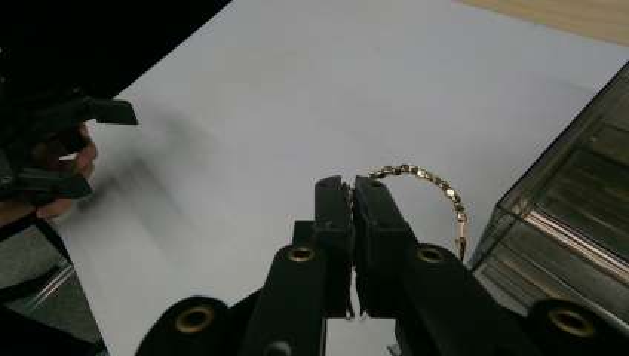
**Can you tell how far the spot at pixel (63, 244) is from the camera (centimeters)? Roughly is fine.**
39 centimetres

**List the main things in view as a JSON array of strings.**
["black gripper in the foreground", "gold beaded loop", "clear plastic container", "white table", "second black gripper", "person's hand"]

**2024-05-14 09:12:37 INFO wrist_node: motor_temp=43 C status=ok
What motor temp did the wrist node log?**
The wrist node logged a motor temp of 43 C.

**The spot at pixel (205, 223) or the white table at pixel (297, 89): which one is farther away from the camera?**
the white table at pixel (297, 89)

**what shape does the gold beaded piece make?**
It forms a curved arc, like part of a circle.

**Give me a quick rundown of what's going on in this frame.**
A black gripper in the foreground is closed on a gold beaded loop that looks like a bracelet, above a white surface. A clear plastic container sits on the right. On the left there's a second black gripper with a person's hand by it.

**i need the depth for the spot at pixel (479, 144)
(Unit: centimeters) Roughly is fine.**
27 centimetres

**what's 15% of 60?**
It's 9.

